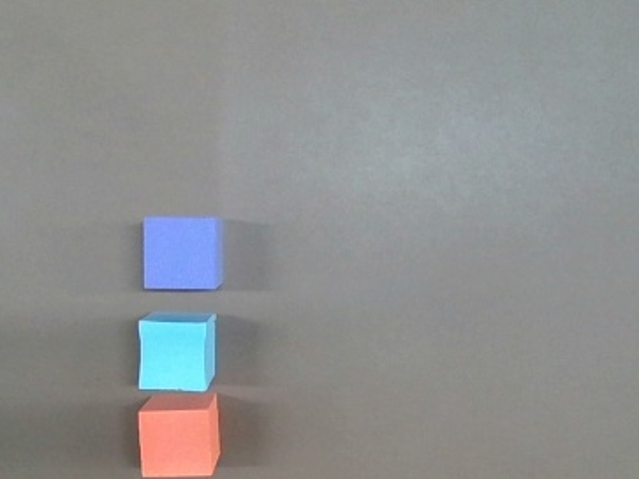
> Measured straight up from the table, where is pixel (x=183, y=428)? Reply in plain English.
Relative to the table, the height of pixel (x=183, y=428) is 6.0 cm.
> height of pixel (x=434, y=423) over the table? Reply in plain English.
Pixel (x=434, y=423) is 0.0 cm above the table.
